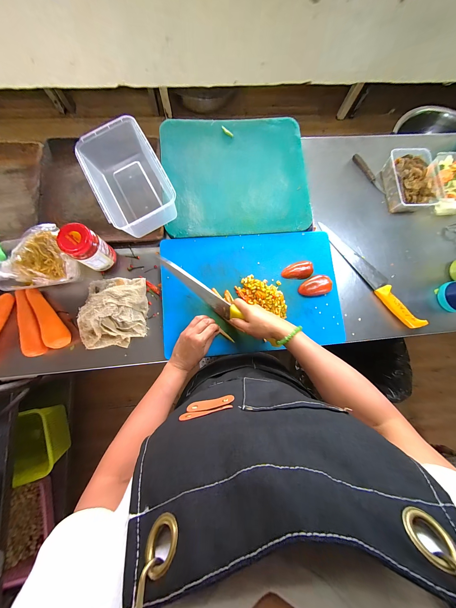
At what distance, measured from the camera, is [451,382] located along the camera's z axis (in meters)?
1.398

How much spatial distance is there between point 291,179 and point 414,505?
2.105 ft

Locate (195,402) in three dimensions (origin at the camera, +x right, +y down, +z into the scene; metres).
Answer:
(-0.045, 0.137, 0.291)

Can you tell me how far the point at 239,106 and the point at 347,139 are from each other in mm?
1371

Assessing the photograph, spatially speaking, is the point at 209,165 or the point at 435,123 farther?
the point at 435,123

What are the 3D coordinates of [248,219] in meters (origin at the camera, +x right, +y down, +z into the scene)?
(0.055, -0.224, 0.555)

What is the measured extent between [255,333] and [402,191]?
0.564 m

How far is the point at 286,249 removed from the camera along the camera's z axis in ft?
1.810

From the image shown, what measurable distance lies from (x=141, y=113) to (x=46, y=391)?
6.347 feet

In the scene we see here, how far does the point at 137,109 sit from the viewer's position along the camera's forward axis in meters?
1.522

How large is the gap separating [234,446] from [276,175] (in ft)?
2.058

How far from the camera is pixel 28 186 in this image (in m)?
0.541

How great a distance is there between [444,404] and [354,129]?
210.6 cm

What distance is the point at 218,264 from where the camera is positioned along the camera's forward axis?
0.534 meters

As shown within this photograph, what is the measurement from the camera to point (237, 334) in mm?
513

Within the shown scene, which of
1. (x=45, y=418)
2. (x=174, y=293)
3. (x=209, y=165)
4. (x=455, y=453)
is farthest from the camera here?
(x=455, y=453)

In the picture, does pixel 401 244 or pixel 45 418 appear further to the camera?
pixel 45 418

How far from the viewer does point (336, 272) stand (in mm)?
581

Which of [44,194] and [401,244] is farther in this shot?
[401,244]

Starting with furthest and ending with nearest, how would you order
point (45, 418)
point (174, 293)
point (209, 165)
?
point (45, 418)
point (209, 165)
point (174, 293)

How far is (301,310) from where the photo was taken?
532 mm

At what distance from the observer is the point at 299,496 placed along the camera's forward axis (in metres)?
0.124

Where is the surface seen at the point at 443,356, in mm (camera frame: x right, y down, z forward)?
(1474, 359, 1435)
